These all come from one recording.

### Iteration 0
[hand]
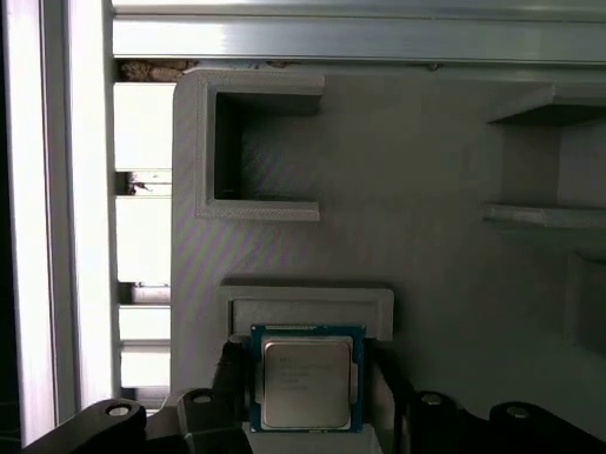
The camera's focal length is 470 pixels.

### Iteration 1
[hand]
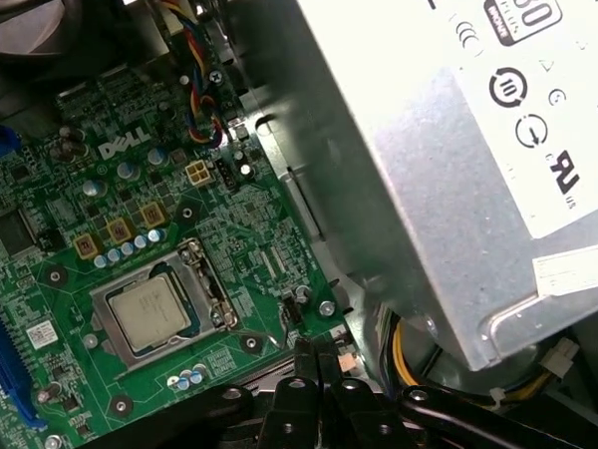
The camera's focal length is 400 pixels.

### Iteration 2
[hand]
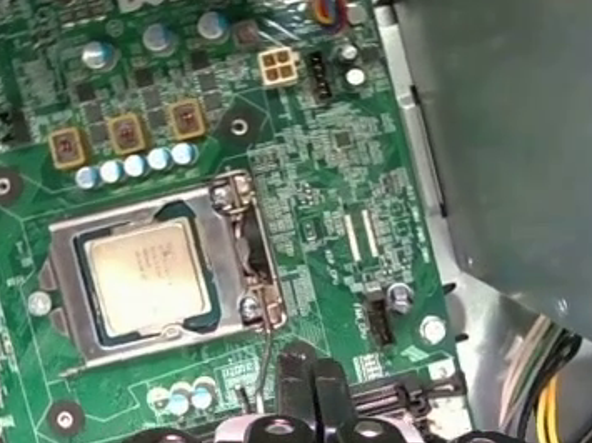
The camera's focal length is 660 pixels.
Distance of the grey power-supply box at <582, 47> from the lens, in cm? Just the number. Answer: 10.7
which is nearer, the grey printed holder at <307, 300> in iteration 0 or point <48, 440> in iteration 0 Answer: point <48, 440> in iteration 0
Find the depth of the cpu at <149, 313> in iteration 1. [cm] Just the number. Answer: 19.7
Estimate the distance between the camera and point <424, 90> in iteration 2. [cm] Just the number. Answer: 20.6
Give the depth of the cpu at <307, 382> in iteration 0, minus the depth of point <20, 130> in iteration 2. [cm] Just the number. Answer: -4.6
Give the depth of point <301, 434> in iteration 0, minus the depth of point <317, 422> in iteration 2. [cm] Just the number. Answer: 3.3
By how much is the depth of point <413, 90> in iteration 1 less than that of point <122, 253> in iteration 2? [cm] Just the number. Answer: 13.4
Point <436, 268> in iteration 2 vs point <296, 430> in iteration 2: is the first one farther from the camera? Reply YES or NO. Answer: YES
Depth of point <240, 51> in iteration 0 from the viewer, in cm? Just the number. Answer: 16.2
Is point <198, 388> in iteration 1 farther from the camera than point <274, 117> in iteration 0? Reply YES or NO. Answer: YES
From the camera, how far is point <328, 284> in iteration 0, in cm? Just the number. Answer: 16.4
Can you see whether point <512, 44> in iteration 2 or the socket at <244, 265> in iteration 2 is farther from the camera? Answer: socket at <244, 265> in iteration 2
